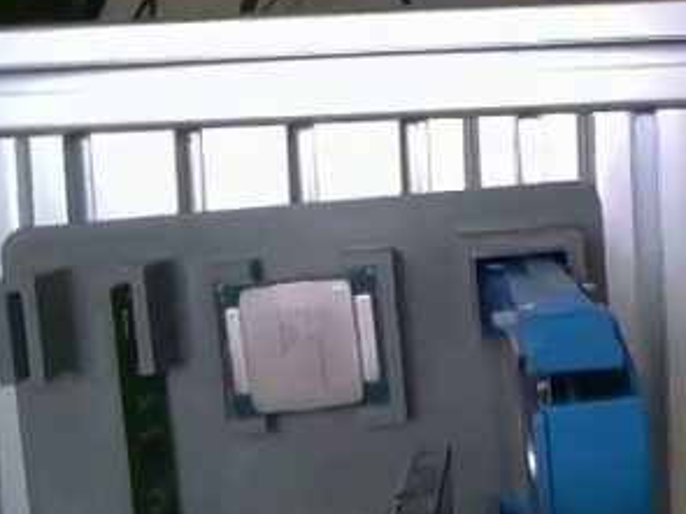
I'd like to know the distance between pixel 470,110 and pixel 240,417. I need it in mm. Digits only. 128
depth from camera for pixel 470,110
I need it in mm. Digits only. 313
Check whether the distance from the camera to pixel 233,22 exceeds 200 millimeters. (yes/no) Yes.
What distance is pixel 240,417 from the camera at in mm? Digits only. 317
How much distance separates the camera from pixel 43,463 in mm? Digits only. 341
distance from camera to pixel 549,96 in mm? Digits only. 308
